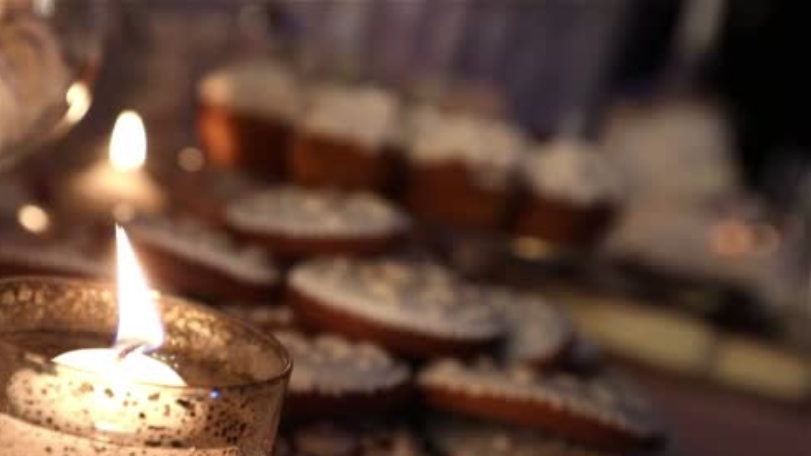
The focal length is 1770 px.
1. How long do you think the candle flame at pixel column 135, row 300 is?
0.025 m
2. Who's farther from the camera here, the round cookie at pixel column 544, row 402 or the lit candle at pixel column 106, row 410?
the round cookie
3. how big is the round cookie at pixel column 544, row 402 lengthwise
0.069 m
